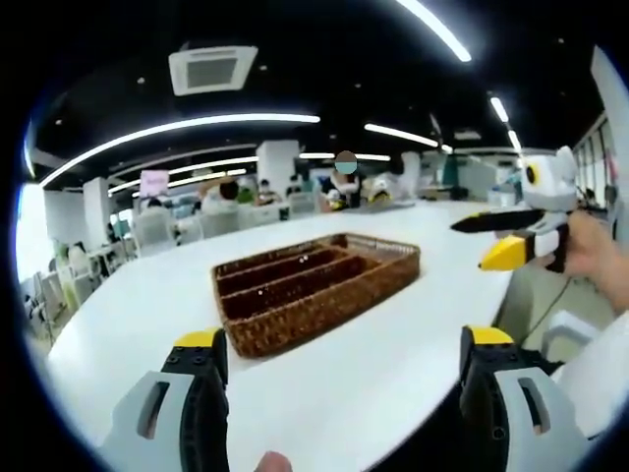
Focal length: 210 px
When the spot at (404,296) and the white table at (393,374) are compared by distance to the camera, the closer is the white table at (393,374).
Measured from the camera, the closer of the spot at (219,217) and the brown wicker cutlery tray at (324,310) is the brown wicker cutlery tray at (324,310).
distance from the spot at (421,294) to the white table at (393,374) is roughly 16.4 centimeters
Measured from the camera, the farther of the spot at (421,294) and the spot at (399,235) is the spot at (399,235).
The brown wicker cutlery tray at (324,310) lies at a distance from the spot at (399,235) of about 48.6 centimeters.
